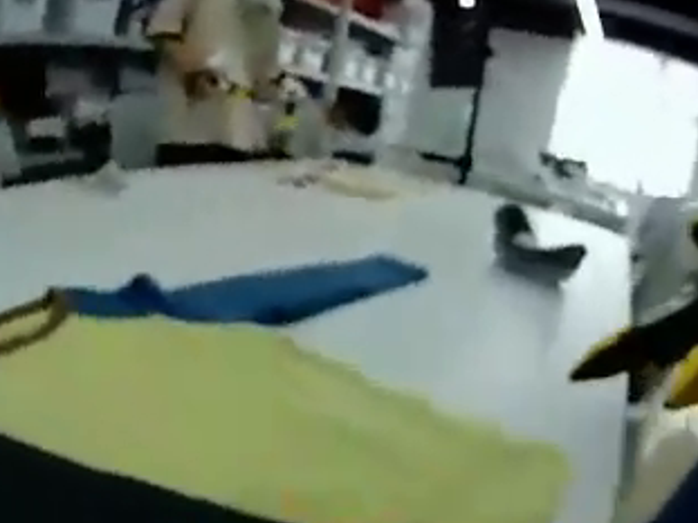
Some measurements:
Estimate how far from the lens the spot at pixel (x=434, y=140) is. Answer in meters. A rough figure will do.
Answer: 5.26 meters.
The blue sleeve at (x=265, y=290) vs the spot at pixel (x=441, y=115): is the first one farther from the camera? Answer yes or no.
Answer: No.
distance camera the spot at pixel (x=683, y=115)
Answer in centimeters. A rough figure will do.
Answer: 418 centimeters.
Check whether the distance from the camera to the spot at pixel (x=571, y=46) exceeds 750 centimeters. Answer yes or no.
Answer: No.
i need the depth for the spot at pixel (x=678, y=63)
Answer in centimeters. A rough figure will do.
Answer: 410 centimeters.
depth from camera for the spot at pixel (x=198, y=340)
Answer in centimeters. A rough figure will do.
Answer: 36 centimeters.
